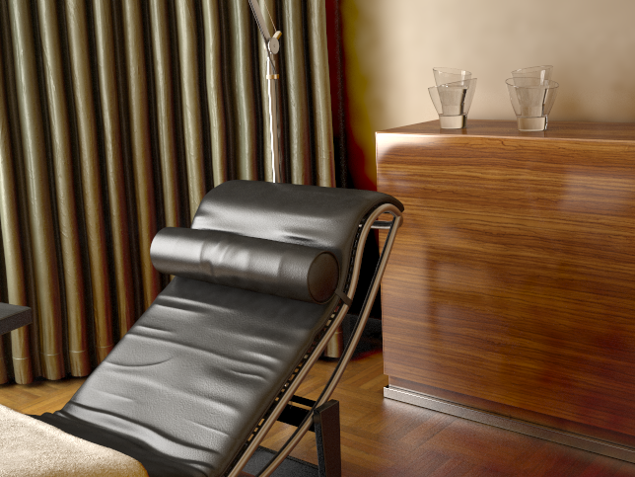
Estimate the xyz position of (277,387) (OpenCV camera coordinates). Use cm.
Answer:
(-9, 33, 200)

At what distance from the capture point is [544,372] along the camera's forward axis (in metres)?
2.57

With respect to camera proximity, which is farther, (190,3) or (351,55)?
(351,55)

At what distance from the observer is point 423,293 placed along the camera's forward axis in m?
2.78

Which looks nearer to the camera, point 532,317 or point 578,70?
point 532,317

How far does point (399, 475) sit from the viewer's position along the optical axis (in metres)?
2.46

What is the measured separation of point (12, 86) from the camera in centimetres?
304

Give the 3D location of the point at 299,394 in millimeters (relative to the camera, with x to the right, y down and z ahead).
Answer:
(-63, 531, 3031)

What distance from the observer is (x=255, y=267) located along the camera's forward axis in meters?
2.14

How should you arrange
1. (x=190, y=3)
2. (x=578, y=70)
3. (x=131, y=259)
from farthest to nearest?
(x=131, y=259) > (x=190, y=3) > (x=578, y=70)

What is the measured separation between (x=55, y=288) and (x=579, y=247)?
5.98 ft

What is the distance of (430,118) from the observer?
313cm

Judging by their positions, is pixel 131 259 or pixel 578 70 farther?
pixel 131 259

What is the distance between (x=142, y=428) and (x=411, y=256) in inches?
42.9

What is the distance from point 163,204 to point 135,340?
107 cm

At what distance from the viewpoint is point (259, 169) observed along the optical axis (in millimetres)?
3227

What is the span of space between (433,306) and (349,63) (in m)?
1.06

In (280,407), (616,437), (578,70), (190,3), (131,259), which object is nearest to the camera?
(280,407)

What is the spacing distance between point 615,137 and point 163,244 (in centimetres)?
125

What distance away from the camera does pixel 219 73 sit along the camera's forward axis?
10.1 ft

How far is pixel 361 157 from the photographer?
3362 millimetres

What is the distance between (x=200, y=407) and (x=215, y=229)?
57cm

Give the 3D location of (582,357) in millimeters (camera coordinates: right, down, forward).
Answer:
(742, 329, 2488)
